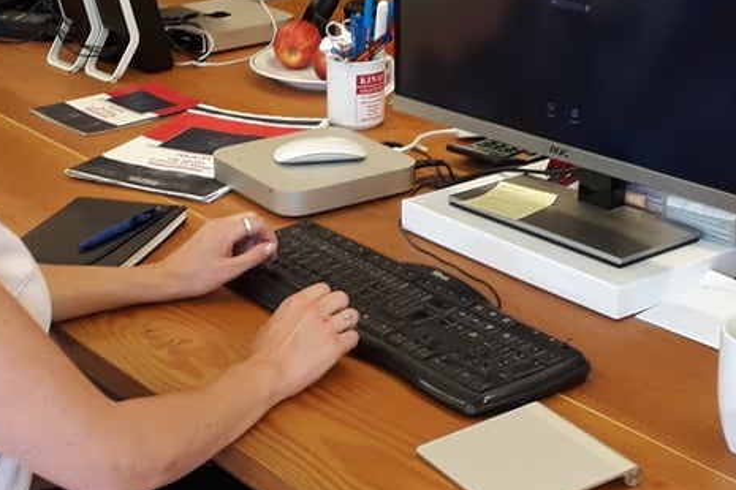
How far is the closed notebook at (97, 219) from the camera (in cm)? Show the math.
Opposite edges: (27, 232), (171, 236)
Physical span ≈ 17.4 cm
Apparent span = √((171 - 27)² + (236 - 232)²) = 144 px
Focal length ≈ 1410 px
Depth = focal length · physical span / apparent span = 1410 · 17.4 / 144 = 170.4 cm
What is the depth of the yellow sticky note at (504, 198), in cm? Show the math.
Opposite edges: (463, 205), (557, 195)
Physical span ≈ 10.9 cm
Apparent span = √((557 - 463)² + (205 - 195)²) = 95 px
Depth = focal length · physical span / apparent span = 1410 · 10.9 / 95 = 161.8 cm
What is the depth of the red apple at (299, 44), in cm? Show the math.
Opposite edges: (296, 19), (296, 69)
Physical span ≈ 8.2 cm
Apparent span = 69 - 19 = 50 px
Depth = focal length · physical span / apparent span = 1410 · 8.2 / 50 = 231.2 cm
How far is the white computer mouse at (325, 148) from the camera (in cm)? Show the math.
Opposite edges: (273, 155), (365, 149)
Physical span ≈ 11.8 cm
Apparent span = √((365 - 273)² + (155 - 149)²) = 92 px
Depth = focal length · physical span / apparent span = 1410 · 11.8 / 92 = 180.8 cm
